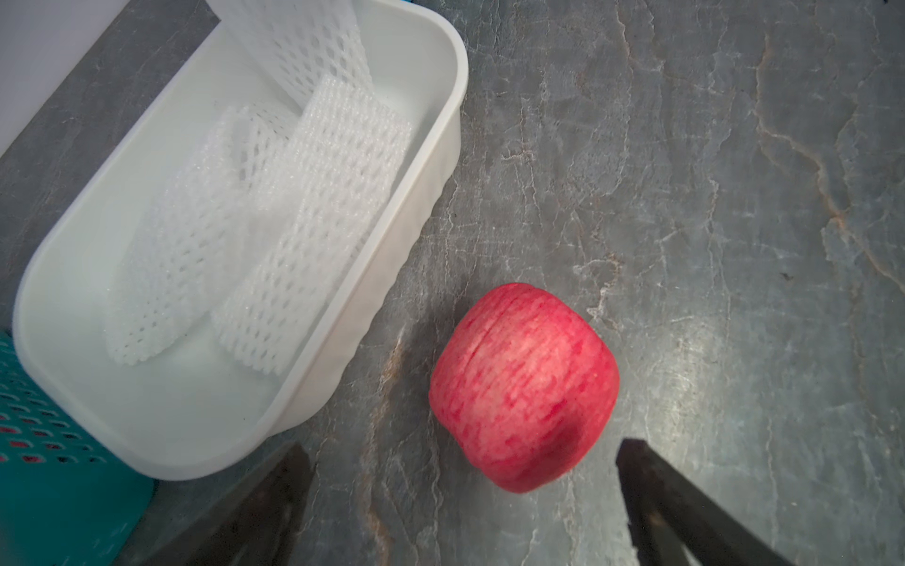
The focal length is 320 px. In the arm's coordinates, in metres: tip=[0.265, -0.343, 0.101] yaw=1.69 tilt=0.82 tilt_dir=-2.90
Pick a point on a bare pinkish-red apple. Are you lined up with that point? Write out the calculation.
Bare pinkish-red apple: pixel (523, 387)
Where the gripper would land if it went straight down: (464, 447)
Error right in the image ≈ 0.022 m
Error up in the image ≈ 0.019 m
Image right, in the arm's axes = (cos(yaw), sin(yaw)) = (cos(1.69), sin(1.69)) = (-0.119, 0.993)
Image up, in the arm's axes = (-sin(yaw), cos(yaw)) = (-0.993, -0.119)
Move = error right × image right + error up × image up = 0.022 × (-0.119, 0.993) + 0.019 × (-0.993, -0.119) = (-0.021, 0.020) m
Target = tip + move = (0.265, -0.343) + (-0.021, 0.020) = (0.244, -0.323) m
Length of the move = √((-0.021)² + 0.020²) = 0.029 m
Lined up (within 0.02 m)? 0.029 ≥ 0.02, so no
